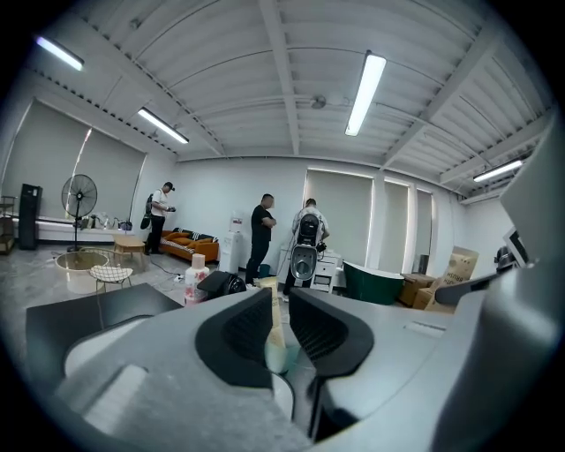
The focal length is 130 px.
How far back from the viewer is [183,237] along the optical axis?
2908 mm

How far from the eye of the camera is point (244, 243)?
2.924 metres

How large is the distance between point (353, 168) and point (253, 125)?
239.7cm

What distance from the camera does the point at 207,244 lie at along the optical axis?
2749mm

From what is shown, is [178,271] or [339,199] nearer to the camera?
[178,271]

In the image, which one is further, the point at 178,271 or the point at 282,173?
the point at 282,173

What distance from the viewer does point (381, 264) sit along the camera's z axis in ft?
8.266

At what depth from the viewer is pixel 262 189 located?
10.210 feet

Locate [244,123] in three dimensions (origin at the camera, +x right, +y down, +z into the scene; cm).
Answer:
(-70.0, -195.0, 217.2)

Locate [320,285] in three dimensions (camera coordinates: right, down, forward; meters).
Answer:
(0.693, 1.082, 2.166)

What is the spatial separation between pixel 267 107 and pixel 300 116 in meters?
0.563

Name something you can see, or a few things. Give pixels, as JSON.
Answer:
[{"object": "package", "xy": [276, 312]}]

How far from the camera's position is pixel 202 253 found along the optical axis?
2601mm

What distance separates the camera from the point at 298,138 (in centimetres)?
240.4

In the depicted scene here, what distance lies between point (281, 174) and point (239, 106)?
5.534ft

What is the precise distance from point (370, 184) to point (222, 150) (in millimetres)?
3792

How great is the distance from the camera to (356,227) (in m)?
2.772
